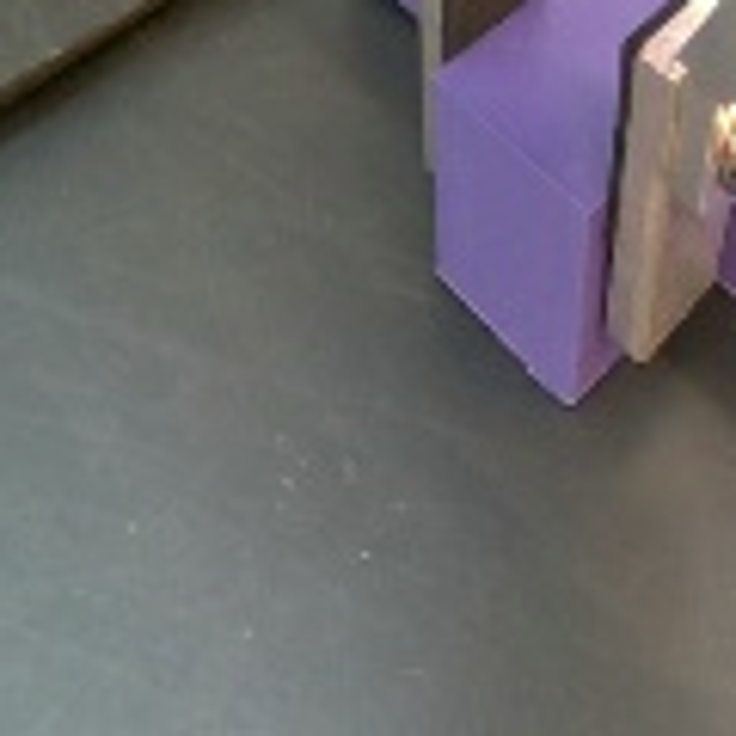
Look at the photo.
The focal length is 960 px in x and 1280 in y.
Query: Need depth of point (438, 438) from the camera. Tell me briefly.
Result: Roughly 5.6 in from the viewpoint.
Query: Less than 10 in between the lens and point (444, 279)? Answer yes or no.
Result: Yes.
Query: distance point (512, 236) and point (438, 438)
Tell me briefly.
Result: Around 1.1 in, point to point.
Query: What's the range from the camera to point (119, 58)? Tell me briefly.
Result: Estimated at 7.7 in.
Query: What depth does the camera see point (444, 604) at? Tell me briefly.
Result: It's 5.1 in away.
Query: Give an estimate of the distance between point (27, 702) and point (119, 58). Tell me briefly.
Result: Looks like 4.1 in.
